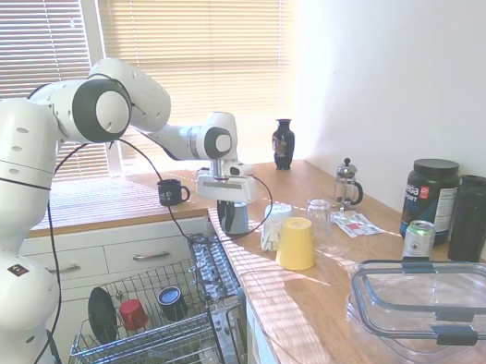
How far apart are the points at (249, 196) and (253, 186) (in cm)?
3.5
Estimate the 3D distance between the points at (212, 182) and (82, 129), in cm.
54.4
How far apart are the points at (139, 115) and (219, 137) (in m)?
0.267
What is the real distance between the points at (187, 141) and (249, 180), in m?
0.208
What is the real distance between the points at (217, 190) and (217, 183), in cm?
2.2
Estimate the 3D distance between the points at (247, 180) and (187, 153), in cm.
18.3
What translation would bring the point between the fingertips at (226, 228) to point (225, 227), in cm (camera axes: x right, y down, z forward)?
-0.3, -0.3, -1.3
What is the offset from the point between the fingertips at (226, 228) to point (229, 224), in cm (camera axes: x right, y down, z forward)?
0.8, -1.2, -1.0
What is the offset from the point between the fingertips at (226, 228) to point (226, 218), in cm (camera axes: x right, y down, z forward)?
0.0, -3.1, -2.4
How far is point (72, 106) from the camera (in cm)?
57.5
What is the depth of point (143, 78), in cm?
70.8
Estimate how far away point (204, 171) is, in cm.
111.5
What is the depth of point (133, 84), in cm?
68.6
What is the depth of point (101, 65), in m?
0.666
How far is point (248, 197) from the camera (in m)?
1.022
